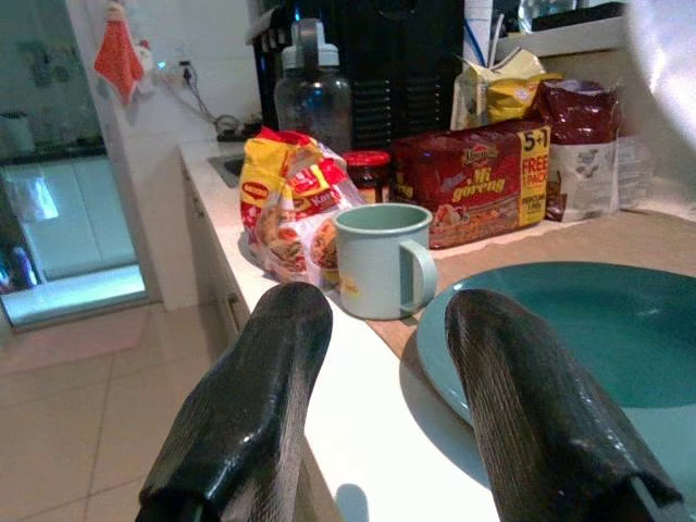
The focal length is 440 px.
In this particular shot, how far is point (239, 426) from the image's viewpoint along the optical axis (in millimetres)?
59

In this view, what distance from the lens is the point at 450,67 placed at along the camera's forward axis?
2.182 feet

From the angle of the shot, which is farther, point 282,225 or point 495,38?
point 495,38

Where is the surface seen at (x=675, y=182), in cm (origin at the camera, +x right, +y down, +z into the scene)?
(41.0, -9.9, 56.3)

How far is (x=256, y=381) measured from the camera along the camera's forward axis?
65 millimetres

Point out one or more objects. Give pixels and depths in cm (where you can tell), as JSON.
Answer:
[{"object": "plate", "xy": [566, 327]}, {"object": "mug", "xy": [381, 262], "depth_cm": 33.9}, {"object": "noodle pack", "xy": [473, 179], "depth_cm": 48.4}]

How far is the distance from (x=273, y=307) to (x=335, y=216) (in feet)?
0.956

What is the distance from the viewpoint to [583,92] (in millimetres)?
519

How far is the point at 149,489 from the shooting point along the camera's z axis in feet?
0.182

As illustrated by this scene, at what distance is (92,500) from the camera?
42.12 inches

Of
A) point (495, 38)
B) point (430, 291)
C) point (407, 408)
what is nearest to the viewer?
point (407, 408)

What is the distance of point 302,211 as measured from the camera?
39.7 cm

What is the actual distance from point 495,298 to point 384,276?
9.98 inches

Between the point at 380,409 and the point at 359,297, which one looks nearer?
the point at 380,409

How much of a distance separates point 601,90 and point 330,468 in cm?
52.2

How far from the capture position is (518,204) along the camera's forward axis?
1.700 feet

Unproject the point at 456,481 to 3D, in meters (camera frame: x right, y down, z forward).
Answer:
(0.050, 0.107, 0.213)

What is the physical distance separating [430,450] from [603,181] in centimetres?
44.5
